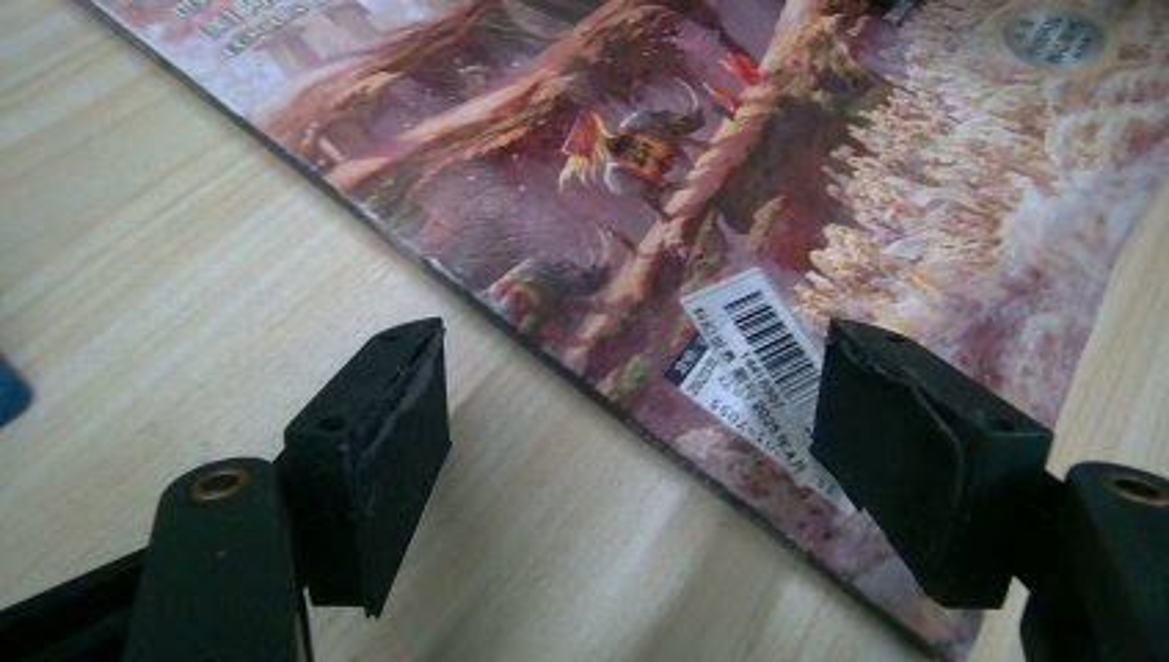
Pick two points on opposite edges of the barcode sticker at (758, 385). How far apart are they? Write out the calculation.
Real size ≈ 5.0 cm
Endpoints: (693, 292), (847, 511)
Size in the image = √((847 − 693)² + (511 − 292)²) = 268 px
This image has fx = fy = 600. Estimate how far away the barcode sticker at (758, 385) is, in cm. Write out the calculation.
Distance = focal length × real size / size in the image = 600 × 5.0 / 268 = 11.2 cm
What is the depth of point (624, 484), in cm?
10.7
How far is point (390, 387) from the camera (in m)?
0.07
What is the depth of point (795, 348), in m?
0.12
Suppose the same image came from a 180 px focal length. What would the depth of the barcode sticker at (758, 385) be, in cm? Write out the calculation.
Distance = focal length × real size / size in the image = 180 × 5.0 / 268 = 3.4 cm
